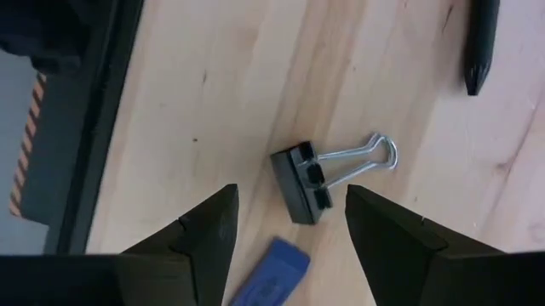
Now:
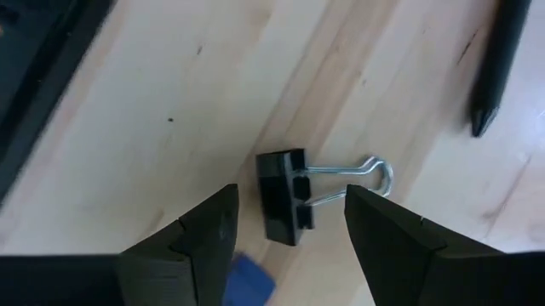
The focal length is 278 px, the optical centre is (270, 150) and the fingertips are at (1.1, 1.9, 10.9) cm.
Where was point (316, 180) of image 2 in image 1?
[327, 164]
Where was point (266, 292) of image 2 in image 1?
[303, 267]
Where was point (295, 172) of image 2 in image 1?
[307, 163]
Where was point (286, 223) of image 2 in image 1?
[307, 207]
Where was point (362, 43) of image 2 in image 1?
[345, 34]
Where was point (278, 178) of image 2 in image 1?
[291, 171]
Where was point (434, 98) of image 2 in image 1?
[426, 66]
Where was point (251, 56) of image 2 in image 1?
[249, 71]
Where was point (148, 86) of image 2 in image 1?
[171, 117]
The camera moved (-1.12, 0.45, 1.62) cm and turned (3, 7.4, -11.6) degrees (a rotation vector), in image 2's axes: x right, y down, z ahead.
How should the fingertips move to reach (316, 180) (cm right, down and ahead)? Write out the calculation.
Same point in image 1: (327, 164)
Lens distortion: small
Without the rotation = (327, 164) rotated by (-3, -7.4, 11.6) degrees = (285, 186)
Disparity in x = 285 - 316 = -31 px
Pixels from centre = 285 - 270 = 15 px
Depth = (focal length * move right - pixels from centre * move ahead) / disparity = (278 * (-1.12) - 15 * 1.62) / (-31) = (-311.36 - 24.3) / (-31) = -335.66 / (-31) = 10.8 cm
Right of the camera = (x - centre x) * depth / focal length = (316 - 270) * 10.8 / 278 = 1.8 cm
Down from the camera = (y - centre y) * depth / focal length = (180 - 150) * 10.8 / 278 = 1.2 cm
From the fingertips = (right, down, depth) - fingertips = (1.8, 1.2, 10.8) - (1.1, 1.9, 10.9) = (0.7, -0.7, -0.1) cm
Between the fingers? yes
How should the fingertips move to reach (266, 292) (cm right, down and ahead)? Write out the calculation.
Same point in image 1: (303, 267)
Lens distortion: small
Without the rotation = (303, 267) rotated by (-3, -7.4, 11.6) degrees = (241, 285)
Disparity in x = 241 - 266 = -25 px
Pixels from centre = 241 - 270 = -29 px
Depth = (focal length * move right - pixels from centre * move ahead) / disparity = (278 * (-1.12) - (-29) * 1.62) / (-25) = (-311.36 - (-46.98)) / (-25) = -264.38 / (-25) = 10.6 cm
Right of the camera = (x - centre x) * depth / focal length = (266 - 270) * 10.6 / 278 = -0.2 cm
Down from the camera = (y - centre y) * depth / focal length = (292 - 150) * 10.6 / 278 = 5.4 cm
From the fingertips = (right, down, depth) - fingertips = (-0.2, 5.4, 10.6) - (1.1, 1.9, 10.9) = (-1.3, 3.5, -0.3) cm
Between the fingers? no
